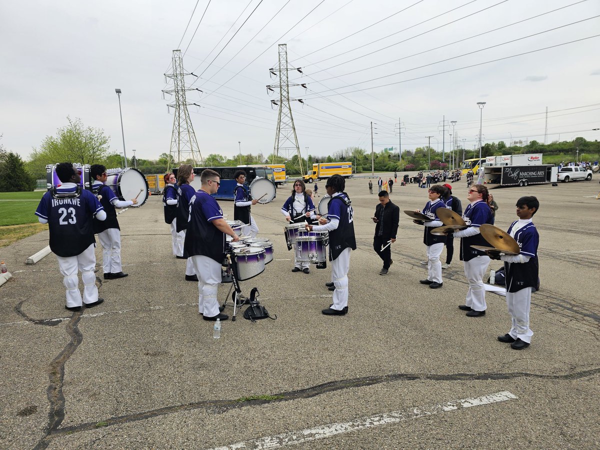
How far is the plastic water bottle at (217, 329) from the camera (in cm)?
492.6
